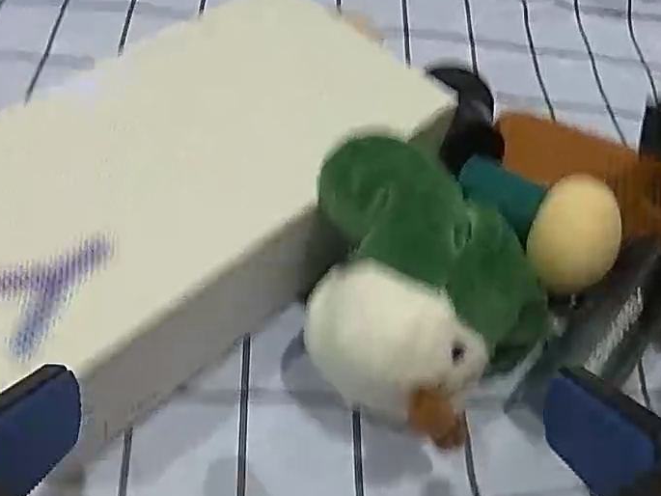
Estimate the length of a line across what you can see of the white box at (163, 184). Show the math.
True size ≈ 10.1 cm
Opposite edges: (78, 74), (267, 319)
Apparent size = sqrt((267 - 78)^2 + (319 - 74)^2) = 309 px
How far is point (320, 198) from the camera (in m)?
0.207
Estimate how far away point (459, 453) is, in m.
0.208
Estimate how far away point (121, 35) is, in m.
0.329
